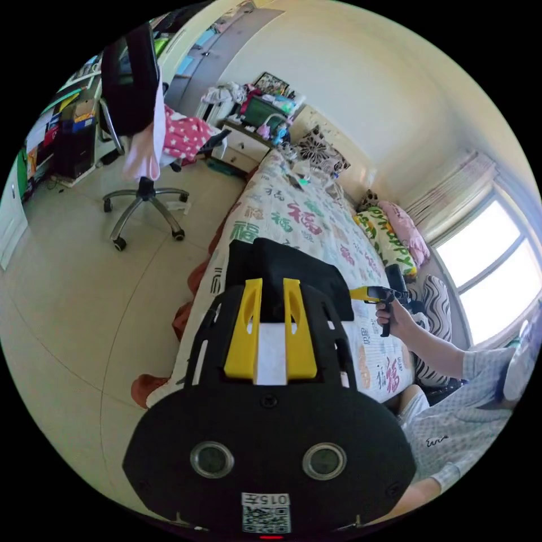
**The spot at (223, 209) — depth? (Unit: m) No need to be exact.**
1.17 meters

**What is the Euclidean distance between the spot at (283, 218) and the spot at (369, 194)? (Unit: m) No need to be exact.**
1.81 meters

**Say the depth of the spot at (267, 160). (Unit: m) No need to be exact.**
0.96 meters

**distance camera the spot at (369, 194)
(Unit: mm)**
1670 millimeters

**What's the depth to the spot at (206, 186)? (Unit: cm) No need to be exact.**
119 centimeters

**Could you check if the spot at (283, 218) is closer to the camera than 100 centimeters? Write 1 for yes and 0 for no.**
1

